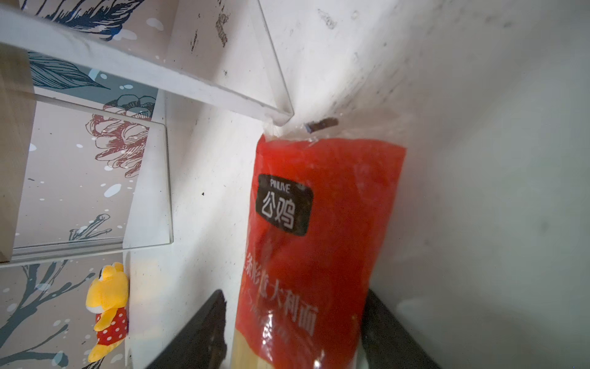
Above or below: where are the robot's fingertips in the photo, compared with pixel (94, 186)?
Below

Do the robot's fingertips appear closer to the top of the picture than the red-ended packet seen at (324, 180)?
No

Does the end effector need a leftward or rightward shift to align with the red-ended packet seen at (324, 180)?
Right

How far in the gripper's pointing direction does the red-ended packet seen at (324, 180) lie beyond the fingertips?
~1.3 cm

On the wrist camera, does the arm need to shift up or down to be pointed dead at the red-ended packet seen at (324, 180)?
Up

